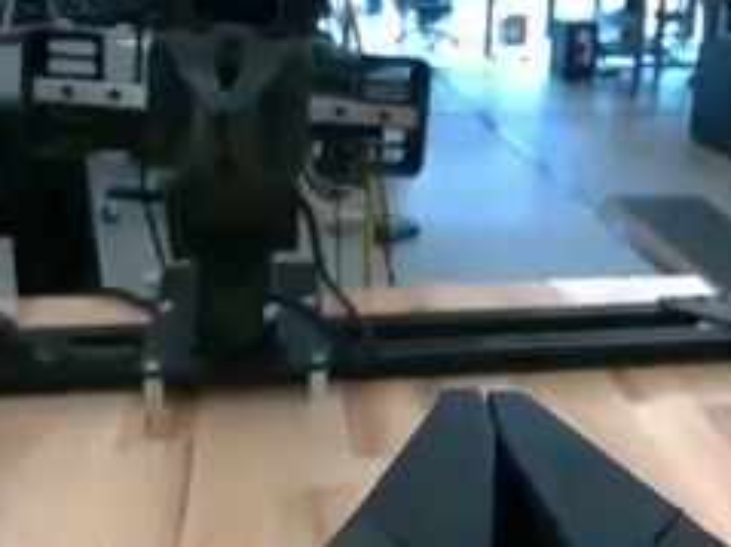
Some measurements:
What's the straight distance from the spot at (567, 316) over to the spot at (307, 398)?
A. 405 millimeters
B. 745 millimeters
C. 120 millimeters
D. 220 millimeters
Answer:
D. 220 millimeters
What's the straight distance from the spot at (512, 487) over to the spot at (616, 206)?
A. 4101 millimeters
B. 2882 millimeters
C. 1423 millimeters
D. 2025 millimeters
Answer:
A. 4101 millimeters
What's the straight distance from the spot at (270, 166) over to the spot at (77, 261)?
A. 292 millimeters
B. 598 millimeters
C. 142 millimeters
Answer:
B. 598 millimeters
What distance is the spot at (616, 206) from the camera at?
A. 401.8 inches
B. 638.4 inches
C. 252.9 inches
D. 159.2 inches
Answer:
D. 159.2 inches
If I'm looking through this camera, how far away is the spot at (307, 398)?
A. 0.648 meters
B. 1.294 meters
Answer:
A. 0.648 meters
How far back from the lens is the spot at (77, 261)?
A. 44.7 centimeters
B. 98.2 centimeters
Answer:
B. 98.2 centimeters
